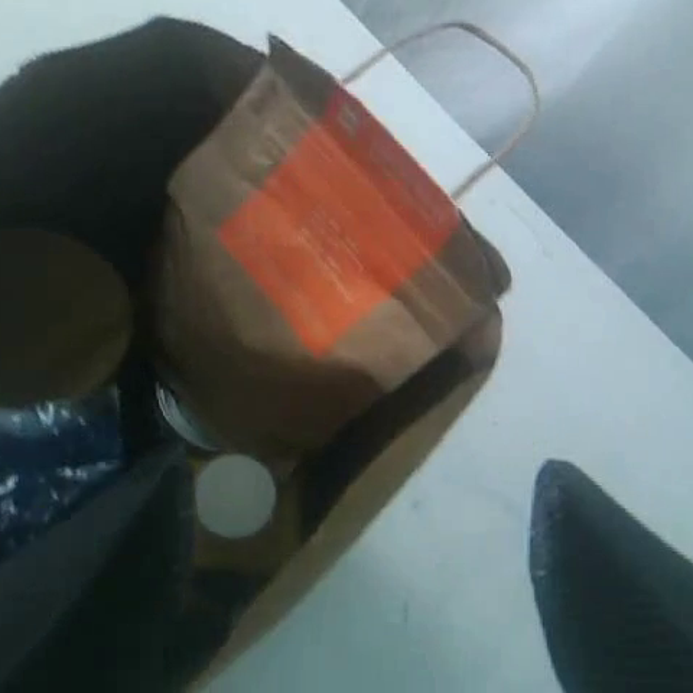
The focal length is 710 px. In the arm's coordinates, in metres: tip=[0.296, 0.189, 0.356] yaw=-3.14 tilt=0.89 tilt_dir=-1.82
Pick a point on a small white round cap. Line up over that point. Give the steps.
Small white round cap: pixel (237, 495)
Going straight down, the gripper lands at: (257, 581)
Offset right in the image ≈ 0.005 m (measured parallel to the ground, though from here the point appears left of the landing spot)
Offset up in the image ≈ 0.047 m
Image right, in the arm's axes = (cos(yaw), sin(yaw)) = (cos(-3.14), sin(-3.14)) = (-1.000, -0.002)
Image up, in the arm's axes = (-sin(yaw), cos(yaw)) = (0.002, -1.000)
Move = offset right × image right + offset up × image up = 0.005 × (-1.000, -0.002) + 0.047 × (0.002, -1.000) = (-0.005, -0.047) m
Goal = tip + move = (0.296, 0.189) + (-0.005, -0.047) = (0.291, 0.142) m
Distance to move = √((-0.005)² + (-0.047)²) = 0.047 m
Lined up already (within 0.02 m)? 0.047 ≥ 0.02, so no
